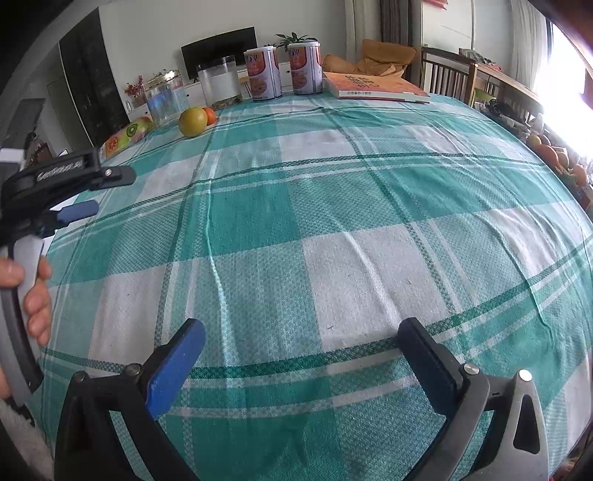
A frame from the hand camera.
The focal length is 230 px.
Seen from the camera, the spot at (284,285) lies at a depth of 131 millimeters.
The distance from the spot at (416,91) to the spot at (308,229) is 445 millimeters.
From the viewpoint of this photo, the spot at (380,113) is 296 millimeters away.
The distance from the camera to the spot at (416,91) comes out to 341 millimeters.
